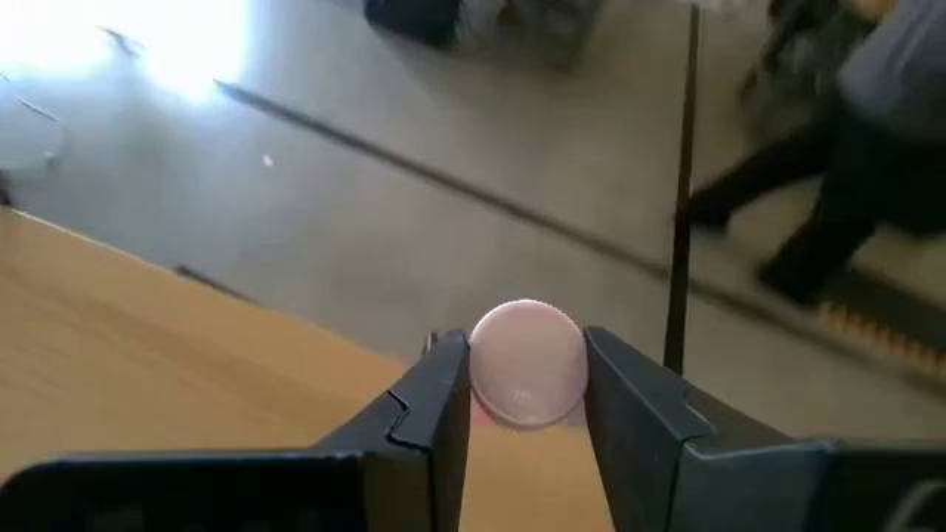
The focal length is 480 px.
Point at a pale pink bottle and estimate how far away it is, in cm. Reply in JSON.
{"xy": [521, 362], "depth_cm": 9.9}
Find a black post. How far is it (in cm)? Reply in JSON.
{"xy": [683, 176], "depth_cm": 244.9}
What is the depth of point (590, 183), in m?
2.171
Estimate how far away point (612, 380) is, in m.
0.082
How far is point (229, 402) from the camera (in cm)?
24.7
